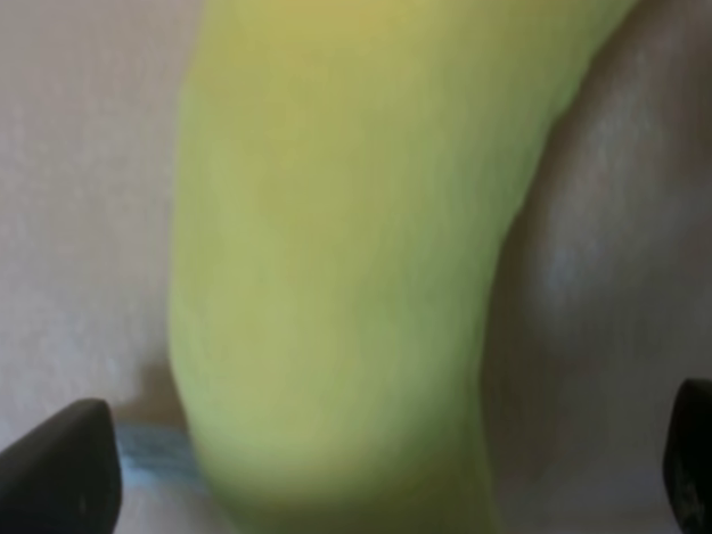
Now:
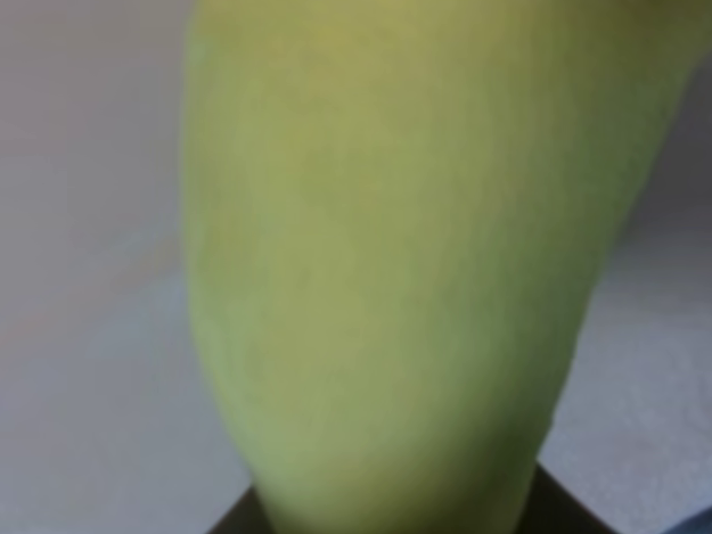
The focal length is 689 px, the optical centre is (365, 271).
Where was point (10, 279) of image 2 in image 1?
out of view
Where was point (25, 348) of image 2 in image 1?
out of view
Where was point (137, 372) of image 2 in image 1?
out of view
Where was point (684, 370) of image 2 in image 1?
out of view
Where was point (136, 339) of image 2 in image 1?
out of view
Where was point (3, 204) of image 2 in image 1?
out of view
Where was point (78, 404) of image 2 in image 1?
out of view
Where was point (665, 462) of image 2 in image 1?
out of view
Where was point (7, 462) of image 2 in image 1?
out of view
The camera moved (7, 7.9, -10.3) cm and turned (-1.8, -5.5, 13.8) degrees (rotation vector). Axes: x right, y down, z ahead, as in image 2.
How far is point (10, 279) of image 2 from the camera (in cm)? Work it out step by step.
Same point in image 1: out of view, so can't triangulate
Depth by eye ~ 27.0 cm
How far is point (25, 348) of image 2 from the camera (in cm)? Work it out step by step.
Same point in image 1: out of view, so can't triangulate
Depth by eye ~ 28.1 cm
